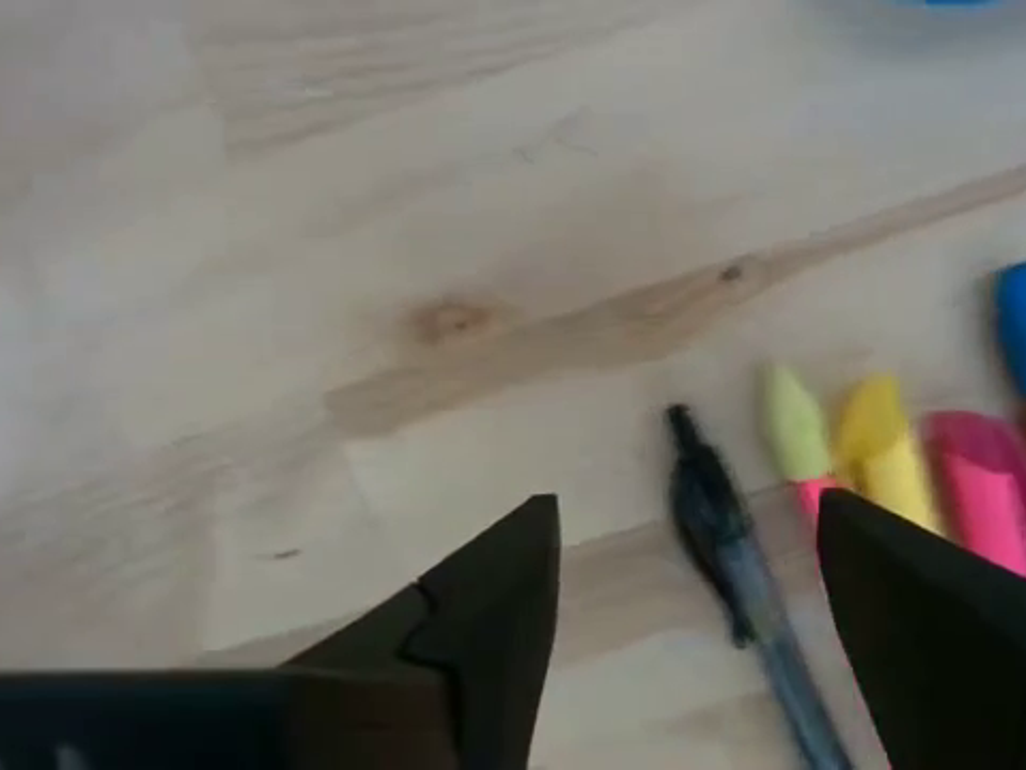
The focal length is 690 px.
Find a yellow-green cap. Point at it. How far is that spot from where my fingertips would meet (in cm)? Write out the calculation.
Where the fingertips would meet: pixel (683, 514), depth ≈ 11.0 cm
Yellow-green cap: pixel (796, 420), depth ≈ 15.0 cm
Forward = object depth - fingertip depth = 15.0 - 11.0 = 4.0 cm
Right of the fingertips ≈ 2.8 cm
Down from the fingertips ≈ -1.3 cm
Total distance = √(forward² + right² + down²) = √(4.0² + 2.8² + (-1.3)²) = 5.1 cm
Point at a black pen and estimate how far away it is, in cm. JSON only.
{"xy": [764, 610], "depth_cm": 15.6}
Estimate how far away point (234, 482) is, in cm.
15.8
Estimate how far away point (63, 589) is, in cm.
16.6
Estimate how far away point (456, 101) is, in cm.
14.1
